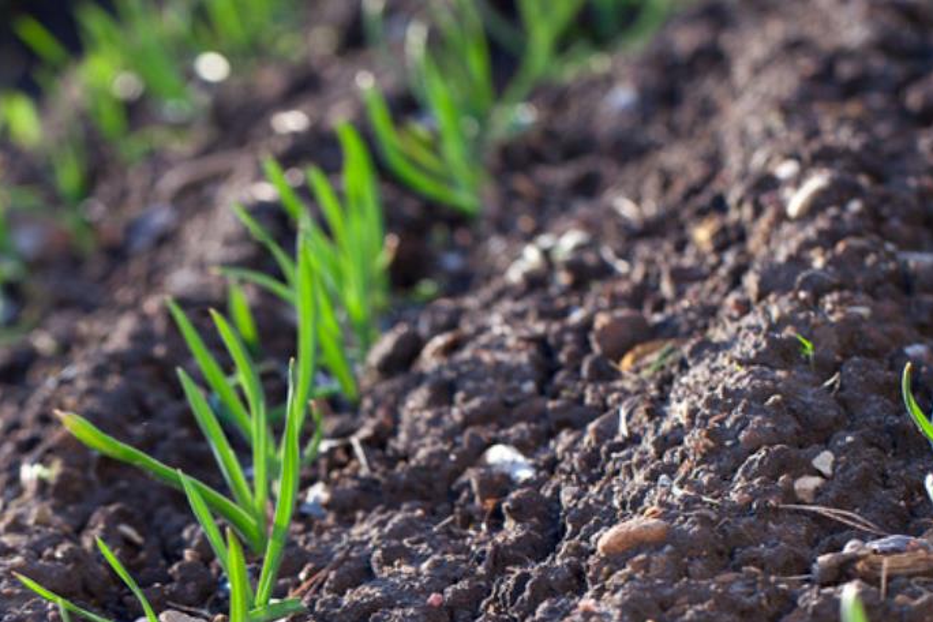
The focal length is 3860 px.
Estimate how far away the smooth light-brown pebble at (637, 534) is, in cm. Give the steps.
Edge pixels: (595, 548), (669, 524)
Actual span ≈ 2.6 cm
Span in the image = √((669 - 595)² + (548 - 524)²) = 78 px
Distance = focal length × actual span / span in the image = 3860 × 2.6 / 78 = 128.7 cm
